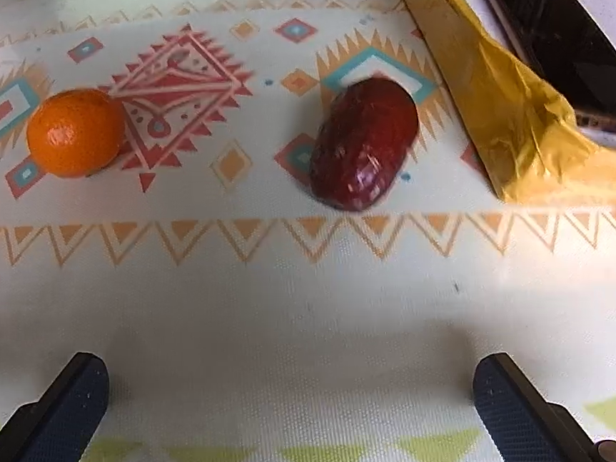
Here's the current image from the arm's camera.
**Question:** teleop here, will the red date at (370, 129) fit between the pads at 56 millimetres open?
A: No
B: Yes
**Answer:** B: Yes

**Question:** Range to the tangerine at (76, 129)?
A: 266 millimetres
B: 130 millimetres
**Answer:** B: 130 millimetres

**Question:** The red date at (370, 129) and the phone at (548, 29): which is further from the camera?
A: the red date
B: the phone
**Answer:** B: the phone

